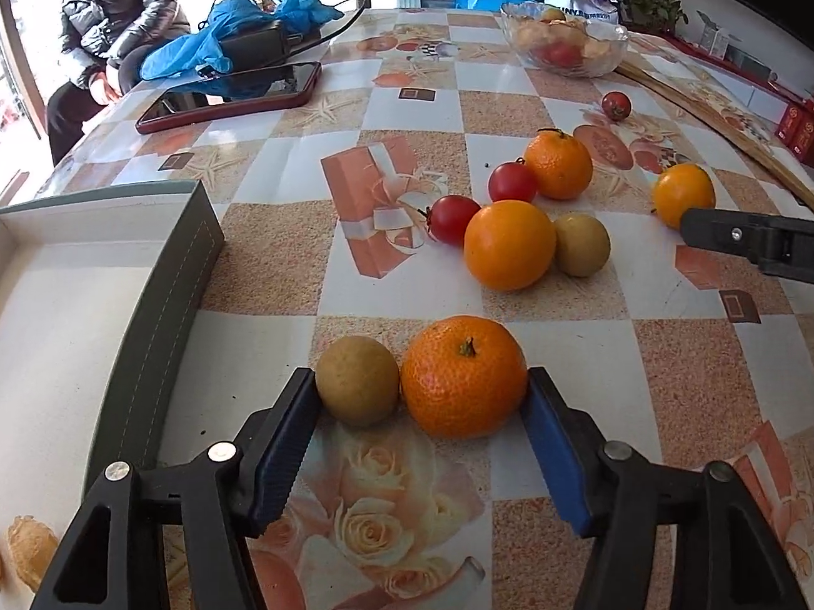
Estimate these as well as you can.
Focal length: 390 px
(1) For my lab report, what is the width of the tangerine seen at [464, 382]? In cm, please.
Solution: 3.5
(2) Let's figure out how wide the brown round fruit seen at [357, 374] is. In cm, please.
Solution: 2.4
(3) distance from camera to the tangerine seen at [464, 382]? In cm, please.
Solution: 9.6
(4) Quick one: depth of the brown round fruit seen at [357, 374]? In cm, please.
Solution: 10.3
